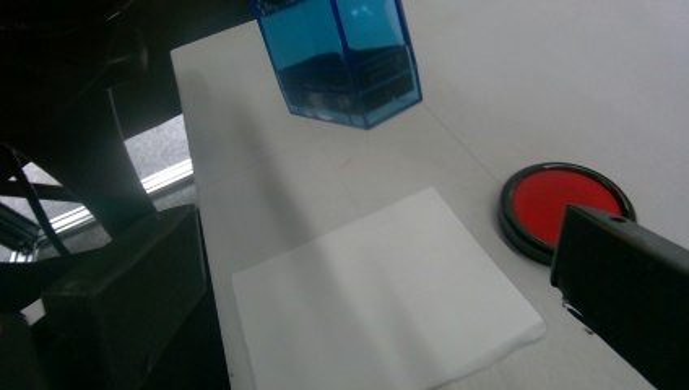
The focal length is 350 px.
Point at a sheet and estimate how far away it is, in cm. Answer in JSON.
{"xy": [382, 285], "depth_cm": 20.7}
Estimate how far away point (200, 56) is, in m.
0.412
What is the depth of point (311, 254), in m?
0.228
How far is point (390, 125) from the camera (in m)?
0.286
